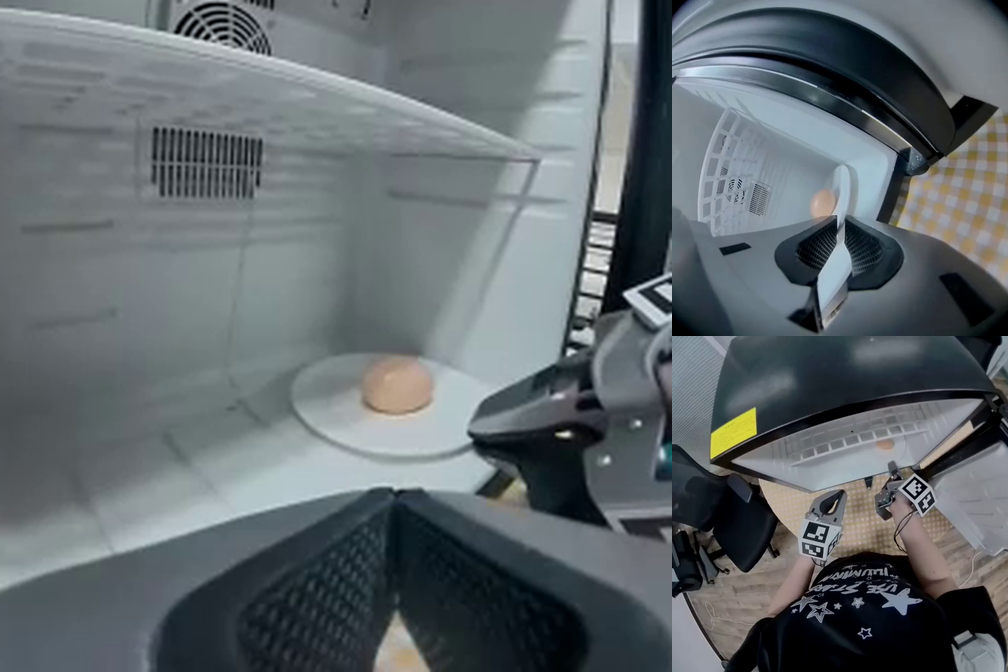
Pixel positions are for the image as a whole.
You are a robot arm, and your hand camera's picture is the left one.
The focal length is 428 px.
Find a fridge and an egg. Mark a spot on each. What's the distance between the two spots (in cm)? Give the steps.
Fridge: at (35, 300), depth ~ 22.4 cm
Egg: at (399, 385), depth ~ 31.3 cm
Offset in the image plane ~ 23.7 cm
Depth offset = 31.3 - 22.4 = 8.9 cm
Straight-line distance = sqrt(offset in the image plane**2 + depth offset**2) = sqrt(23.7**2 + 8.9**2) = 25.3 cm
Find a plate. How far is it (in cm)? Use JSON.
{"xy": [351, 413], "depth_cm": 30.4}
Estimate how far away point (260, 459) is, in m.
0.25
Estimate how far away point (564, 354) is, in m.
0.33
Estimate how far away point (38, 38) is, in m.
0.09
